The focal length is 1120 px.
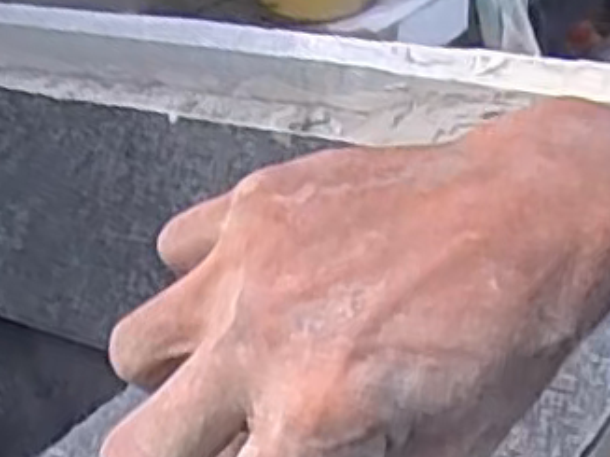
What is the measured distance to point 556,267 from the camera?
0.27 meters

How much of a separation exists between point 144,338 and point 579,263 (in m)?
0.11

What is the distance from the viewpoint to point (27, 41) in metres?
1.19

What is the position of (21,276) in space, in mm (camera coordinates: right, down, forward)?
(-263, 45, 1045)

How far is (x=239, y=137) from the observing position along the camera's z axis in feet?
2.61

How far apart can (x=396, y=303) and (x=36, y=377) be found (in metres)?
0.92

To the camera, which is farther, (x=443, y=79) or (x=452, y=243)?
(x=443, y=79)

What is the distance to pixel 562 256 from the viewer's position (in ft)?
0.88

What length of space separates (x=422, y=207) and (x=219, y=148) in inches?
21.55

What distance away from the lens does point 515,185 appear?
0.899 ft

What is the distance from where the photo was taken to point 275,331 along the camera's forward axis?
0.851 feet

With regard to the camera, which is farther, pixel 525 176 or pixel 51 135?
pixel 51 135

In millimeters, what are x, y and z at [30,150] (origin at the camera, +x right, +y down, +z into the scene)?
(-230, -66, 941)

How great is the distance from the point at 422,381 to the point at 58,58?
38.46 inches

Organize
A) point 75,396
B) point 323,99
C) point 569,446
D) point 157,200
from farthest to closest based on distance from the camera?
1. point 75,396
2. point 323,99
3. point 157,200
4. point 569,446

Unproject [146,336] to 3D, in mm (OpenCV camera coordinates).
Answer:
(-41, 28, 293)

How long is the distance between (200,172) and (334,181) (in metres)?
0.55

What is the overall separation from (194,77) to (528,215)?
817mm

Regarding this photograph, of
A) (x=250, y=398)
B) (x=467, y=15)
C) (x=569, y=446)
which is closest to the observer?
(x=250, y=398)

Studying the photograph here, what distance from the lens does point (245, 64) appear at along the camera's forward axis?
101.5 centimetres

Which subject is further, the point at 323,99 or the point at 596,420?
the point at 323,99

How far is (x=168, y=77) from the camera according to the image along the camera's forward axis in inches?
42.44

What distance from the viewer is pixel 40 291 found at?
3.423 feet
